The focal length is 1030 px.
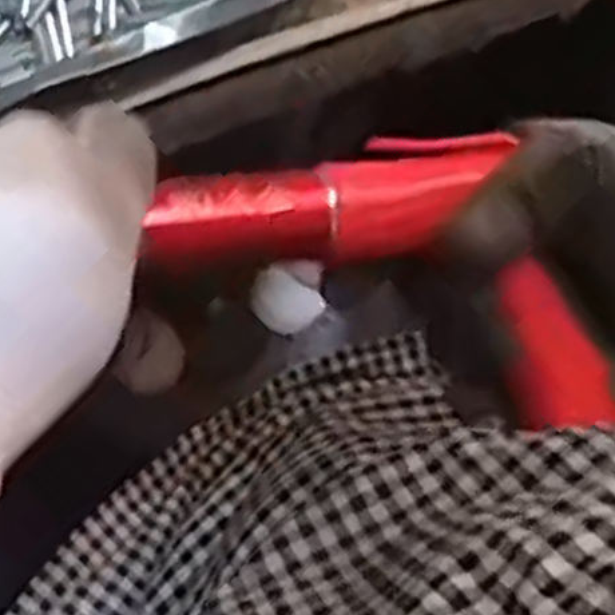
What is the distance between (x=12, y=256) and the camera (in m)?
0.27

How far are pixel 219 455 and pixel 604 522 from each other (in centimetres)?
31.3

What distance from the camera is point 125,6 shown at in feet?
1.33

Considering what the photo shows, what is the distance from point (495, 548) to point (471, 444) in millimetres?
80

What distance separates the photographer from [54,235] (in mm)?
272

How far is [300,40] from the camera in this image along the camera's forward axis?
0.41 meters

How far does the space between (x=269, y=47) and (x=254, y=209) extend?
4.68 inches

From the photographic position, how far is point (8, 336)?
26.5 cm

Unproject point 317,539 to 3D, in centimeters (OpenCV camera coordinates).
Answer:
(0.2, 7.2, 33.9)

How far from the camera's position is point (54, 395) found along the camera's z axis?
27.6 cm

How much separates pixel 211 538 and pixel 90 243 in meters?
0.22

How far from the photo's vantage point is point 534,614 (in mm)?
240

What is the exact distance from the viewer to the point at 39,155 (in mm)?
277

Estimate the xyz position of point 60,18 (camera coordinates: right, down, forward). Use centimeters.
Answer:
(-9.9, -11.7, 40.0)

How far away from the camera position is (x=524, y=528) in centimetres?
26.9

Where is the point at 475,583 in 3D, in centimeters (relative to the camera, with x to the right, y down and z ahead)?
(3.9, 6.5, 26.4)
